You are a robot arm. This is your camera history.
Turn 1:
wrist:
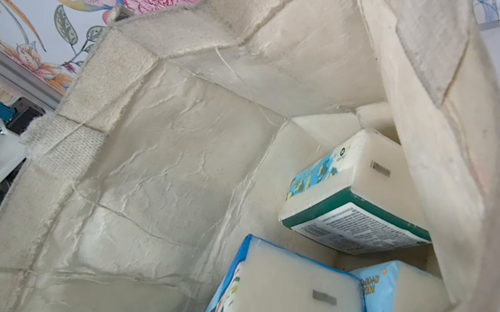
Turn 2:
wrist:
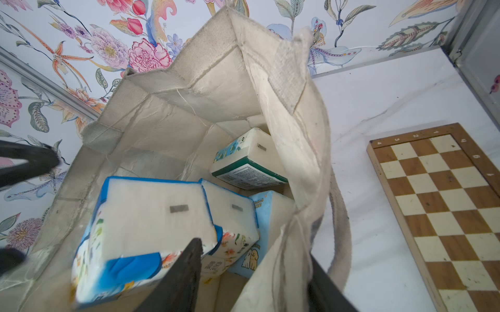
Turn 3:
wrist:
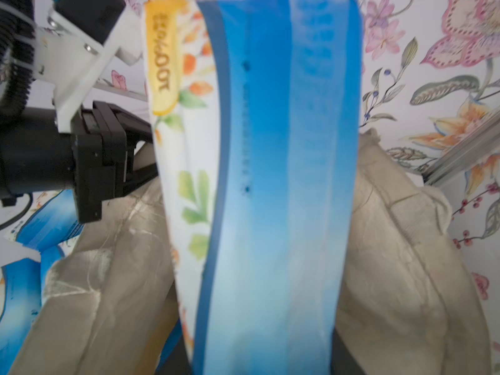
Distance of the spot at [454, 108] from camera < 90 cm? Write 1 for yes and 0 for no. 1
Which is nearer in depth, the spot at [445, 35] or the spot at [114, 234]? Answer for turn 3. the spot at [114, 234]
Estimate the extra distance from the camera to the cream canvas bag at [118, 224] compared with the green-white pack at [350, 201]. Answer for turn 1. 5.9 cm
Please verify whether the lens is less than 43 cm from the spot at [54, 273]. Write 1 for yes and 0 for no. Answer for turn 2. 1
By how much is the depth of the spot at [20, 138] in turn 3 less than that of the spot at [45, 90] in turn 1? 77.0 cm
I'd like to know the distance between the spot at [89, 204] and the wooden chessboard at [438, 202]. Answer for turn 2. 46.3 cm
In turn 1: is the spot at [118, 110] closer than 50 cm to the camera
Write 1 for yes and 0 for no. 1
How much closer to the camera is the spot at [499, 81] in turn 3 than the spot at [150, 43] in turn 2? 13.0 cm
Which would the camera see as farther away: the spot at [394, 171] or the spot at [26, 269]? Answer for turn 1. the spot at [26, 269]
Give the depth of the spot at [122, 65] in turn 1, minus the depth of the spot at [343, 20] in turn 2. -17.1 cm
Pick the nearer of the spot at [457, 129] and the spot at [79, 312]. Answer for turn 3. the spot at [79, 312]
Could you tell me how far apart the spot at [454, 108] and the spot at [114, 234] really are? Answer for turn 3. 63.4 cm
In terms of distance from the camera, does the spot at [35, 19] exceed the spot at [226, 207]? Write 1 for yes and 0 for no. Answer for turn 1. 1
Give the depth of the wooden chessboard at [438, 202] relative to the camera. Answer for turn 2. 23.8 cm
